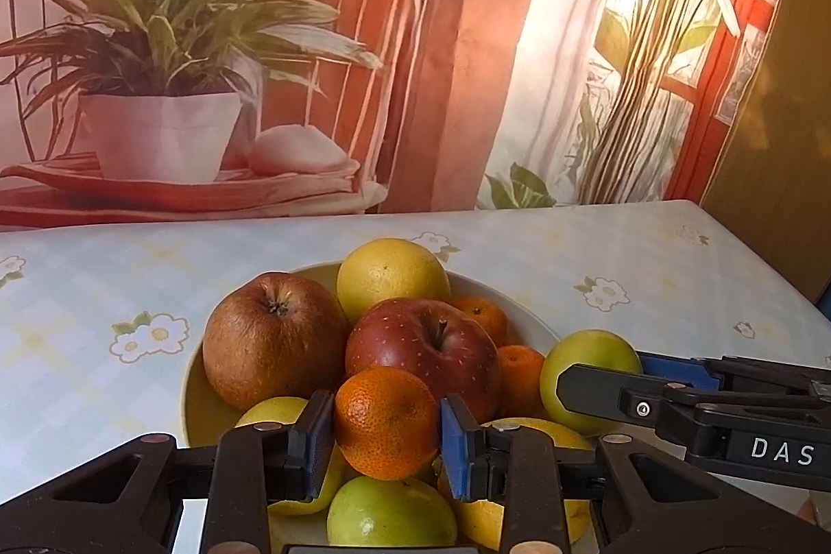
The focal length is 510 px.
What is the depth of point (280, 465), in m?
0.100
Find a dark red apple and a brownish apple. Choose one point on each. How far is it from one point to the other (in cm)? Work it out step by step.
Dark red apple: at (422, 350), depth ≈ 19.4 cm
Brownish apple: at (275, 339), depth ≈ 19.5 cm
Gap in the image plane ≈ 5.7 cm
Depth gap = 19.5 − 19.4 = 0.1 cm
Straight-line distance = √(gap in the image plane² + depth gap²) = √(5.7² + 0.1²) = 5.7 cm
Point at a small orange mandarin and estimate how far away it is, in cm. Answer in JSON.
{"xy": [386, 422], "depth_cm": 14.0}
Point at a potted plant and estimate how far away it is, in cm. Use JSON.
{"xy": [175, 44], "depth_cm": 34.9}
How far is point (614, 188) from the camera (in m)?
0.587
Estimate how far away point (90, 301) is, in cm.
26.8
